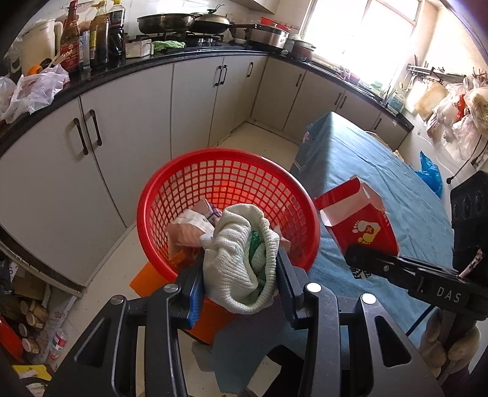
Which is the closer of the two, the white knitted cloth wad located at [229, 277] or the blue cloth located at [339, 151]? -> The white knitted cloth wad is nearer.
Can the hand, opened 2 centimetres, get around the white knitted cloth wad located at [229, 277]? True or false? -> False.
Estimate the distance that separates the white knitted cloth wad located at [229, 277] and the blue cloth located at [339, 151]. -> 392 millimetres or so.
